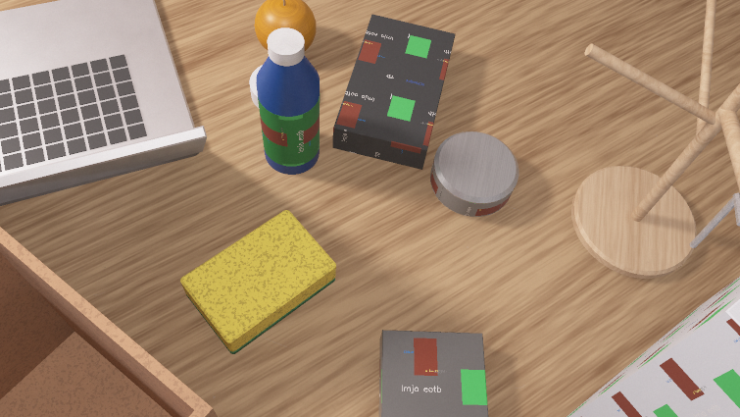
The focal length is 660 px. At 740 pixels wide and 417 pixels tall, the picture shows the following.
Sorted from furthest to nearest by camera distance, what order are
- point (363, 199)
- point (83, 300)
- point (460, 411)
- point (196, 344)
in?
1. point (363, 199)
2. point (196, 344)
3. point (460, 411)
4. point (83, 300)

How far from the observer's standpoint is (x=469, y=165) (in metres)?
0.643

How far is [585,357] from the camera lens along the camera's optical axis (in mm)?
589

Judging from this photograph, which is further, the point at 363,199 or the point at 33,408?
the point at 363,199

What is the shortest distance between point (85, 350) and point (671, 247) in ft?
1.790

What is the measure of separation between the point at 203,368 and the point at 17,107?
330 millimetres

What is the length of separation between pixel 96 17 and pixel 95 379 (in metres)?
0.402

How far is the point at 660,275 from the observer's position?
0.627m

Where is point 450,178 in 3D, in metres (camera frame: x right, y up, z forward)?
(0.078, 0.029, 0.634)

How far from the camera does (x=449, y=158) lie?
64.6 centimetres

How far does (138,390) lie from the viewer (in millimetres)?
547

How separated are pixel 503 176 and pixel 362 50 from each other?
0.676 feet

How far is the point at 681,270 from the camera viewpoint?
0.641 metres

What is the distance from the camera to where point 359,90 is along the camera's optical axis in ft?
2.228

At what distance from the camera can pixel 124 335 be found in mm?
349

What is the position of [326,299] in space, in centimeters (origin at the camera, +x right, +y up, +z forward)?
(-3.9, -8.3, 60.1)
